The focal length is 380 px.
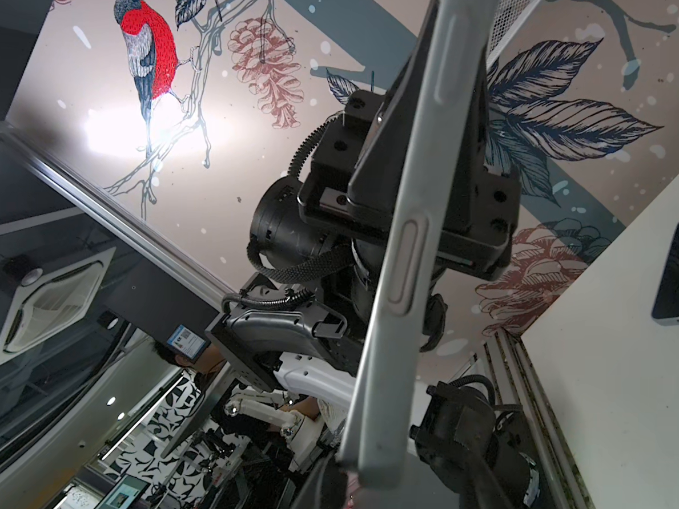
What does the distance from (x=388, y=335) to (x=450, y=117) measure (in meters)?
0.044

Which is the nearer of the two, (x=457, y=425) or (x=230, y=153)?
(x=457, y=425)

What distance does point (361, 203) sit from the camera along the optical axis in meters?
0.163

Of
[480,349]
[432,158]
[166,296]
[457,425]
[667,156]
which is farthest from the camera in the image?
[166,296]

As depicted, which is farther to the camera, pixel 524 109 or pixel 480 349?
pixel 480 349

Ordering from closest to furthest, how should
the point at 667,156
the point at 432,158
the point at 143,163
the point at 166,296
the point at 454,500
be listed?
the point at 432,158 → the point at 454,500 → the point at 667,156 → the point at 143,163 → the point at 166,296

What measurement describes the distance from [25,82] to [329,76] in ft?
1.751

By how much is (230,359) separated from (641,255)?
0.544m

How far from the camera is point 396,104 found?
0.135m

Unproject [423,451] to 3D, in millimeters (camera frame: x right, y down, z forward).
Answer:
(87, 187, 381)

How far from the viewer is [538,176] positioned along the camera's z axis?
608 mm

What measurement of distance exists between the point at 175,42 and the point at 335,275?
60.3cm

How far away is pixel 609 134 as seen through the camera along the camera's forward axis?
0.563 meters

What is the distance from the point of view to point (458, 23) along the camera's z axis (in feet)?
0.246

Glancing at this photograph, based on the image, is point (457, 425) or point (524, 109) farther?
point (524, 109)

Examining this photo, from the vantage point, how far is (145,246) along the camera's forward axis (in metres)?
0.776

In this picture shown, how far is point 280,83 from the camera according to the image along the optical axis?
26.37 inches

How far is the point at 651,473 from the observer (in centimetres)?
29.9

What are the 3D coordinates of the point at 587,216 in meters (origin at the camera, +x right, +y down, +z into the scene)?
(0.427, -0.062, 0.603)

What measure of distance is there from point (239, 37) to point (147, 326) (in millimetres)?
601

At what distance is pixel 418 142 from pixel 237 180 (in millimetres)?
692

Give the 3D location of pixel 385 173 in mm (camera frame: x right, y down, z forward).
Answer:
(19, -30, 151)

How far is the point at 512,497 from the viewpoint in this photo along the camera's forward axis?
387 mm
